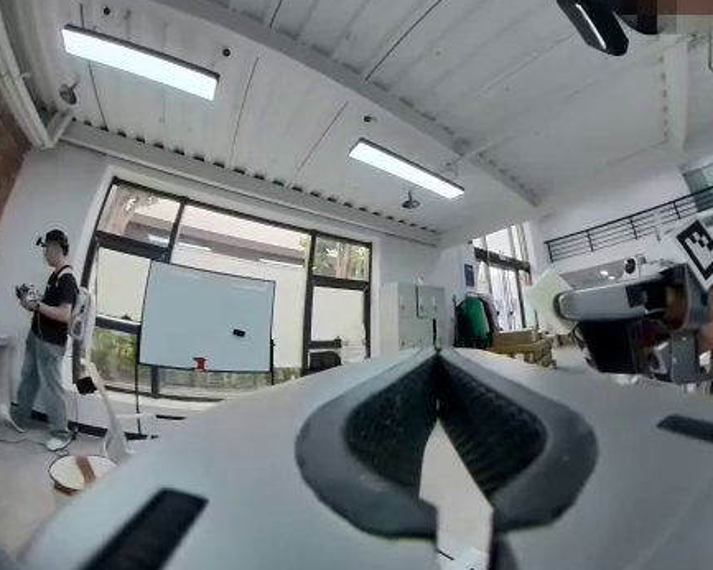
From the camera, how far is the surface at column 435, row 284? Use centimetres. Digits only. 432.0
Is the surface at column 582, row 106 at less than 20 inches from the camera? No.
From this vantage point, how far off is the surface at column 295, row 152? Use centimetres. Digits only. 237.9
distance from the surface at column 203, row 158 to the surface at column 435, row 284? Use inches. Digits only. 153.7
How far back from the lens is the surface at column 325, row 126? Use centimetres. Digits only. 195.5
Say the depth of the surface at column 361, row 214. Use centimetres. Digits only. 360.7
